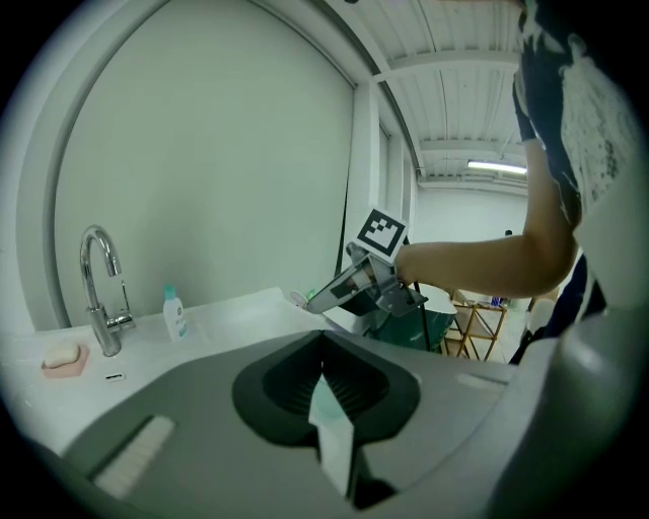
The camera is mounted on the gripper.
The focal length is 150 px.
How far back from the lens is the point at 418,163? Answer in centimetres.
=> approximately 265.4 centimetres
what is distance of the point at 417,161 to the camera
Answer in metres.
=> approximately 2.598 metres
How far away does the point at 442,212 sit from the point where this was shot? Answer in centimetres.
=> approximately 316.8 centimetres
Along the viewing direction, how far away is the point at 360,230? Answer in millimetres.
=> approximately 199 millimetres
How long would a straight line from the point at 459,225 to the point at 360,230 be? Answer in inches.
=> approximately 172.4 inches
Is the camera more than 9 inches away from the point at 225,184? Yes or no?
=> yes
